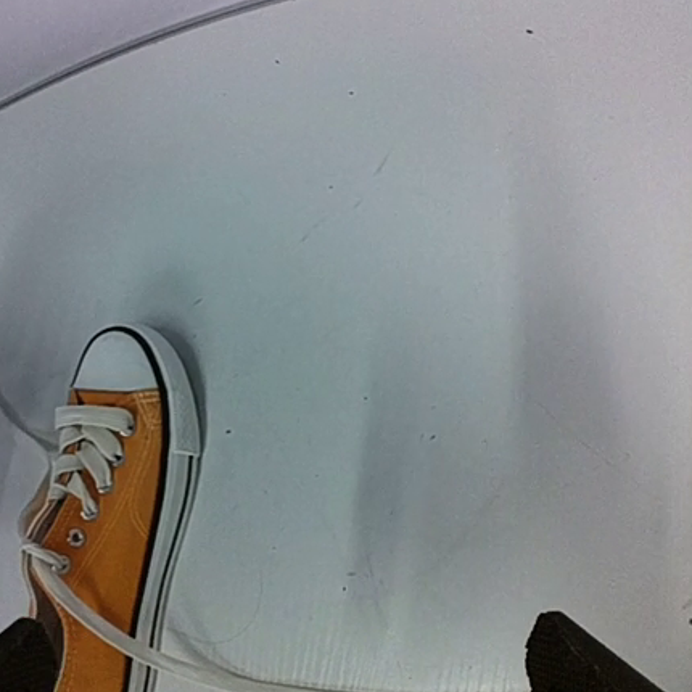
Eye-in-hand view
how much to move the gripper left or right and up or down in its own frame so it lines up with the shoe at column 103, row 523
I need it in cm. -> It's 10.1 cm left and 10.6 cm down in the gripper's frame.
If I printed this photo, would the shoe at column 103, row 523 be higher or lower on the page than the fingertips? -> In the photo, the shoe at column 103, row 523 appears higher than the fingertips.
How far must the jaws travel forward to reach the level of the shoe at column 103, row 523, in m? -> Estimated 0.149 m.
